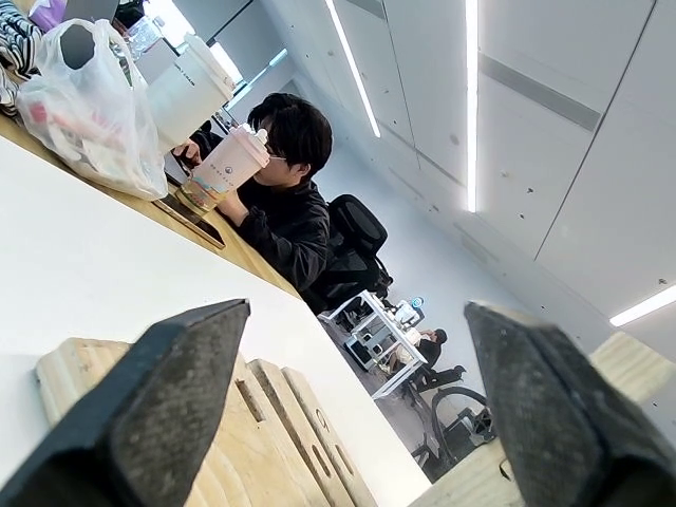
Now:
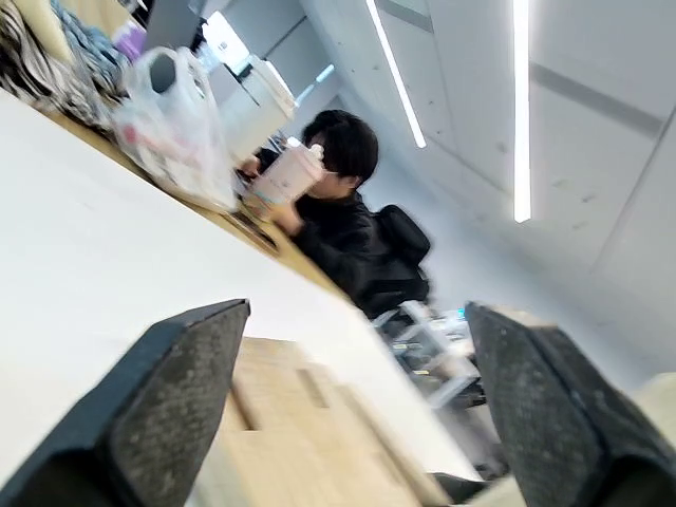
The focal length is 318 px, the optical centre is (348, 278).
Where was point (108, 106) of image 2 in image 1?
[15, 83]
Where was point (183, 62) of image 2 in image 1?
[102, 36]
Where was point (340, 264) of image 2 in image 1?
[292, 255]
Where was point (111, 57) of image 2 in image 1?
[20, 29]
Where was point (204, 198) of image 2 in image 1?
[129, 183]
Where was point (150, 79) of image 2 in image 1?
[62, 53]
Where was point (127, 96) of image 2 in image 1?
[37, 72]
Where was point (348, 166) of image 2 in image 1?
[298, 152]
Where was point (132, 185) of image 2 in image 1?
[36, 170]
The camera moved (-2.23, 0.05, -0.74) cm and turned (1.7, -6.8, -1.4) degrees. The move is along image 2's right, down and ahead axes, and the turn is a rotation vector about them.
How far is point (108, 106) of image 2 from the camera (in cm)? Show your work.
Match in image 1: (15, 83)
Lens distortion: too large to triangulate
Depth ≈ 41.9 cm
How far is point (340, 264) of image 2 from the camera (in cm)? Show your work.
Match in image 1: (292, 255)
Lens distortion: small
Corrected for the turn = (292, 255) rotated by (-1.7, 6.8, 1.4) degrees = (331, 264)
Parallax in x = 331 - 340 = -9 px, too small to triangulate
Depth ≈ 85.3 cm
